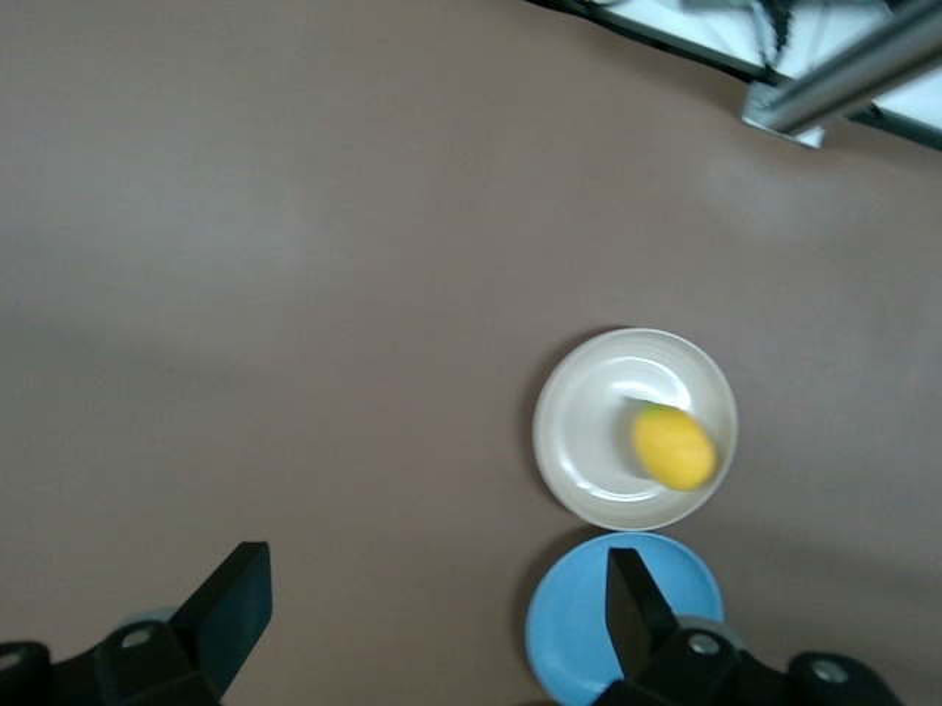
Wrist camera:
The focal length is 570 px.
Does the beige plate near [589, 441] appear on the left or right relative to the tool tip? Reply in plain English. To reach the beige plate, the hand has to go right.
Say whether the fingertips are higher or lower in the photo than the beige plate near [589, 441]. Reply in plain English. In the photo, the fingertips appear lower than the beige plate near [589, 441].
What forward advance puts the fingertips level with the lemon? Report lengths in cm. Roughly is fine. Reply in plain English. To be level with the lemon, the gripper must still advance 34 centimeters.
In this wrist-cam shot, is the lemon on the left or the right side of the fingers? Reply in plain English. Aligning the TCP with the lemon requires a shift to the right.
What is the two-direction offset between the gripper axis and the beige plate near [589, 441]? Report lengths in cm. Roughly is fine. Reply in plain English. In the gripper frame, pointing the fingers straight at the beige plate near [589, 441] calls for a shift of 12 centimeters to the right and 5 centimeters down.
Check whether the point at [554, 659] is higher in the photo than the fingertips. No.
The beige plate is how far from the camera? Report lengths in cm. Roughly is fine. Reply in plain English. The depth at the beige plate is 56 centimeters.
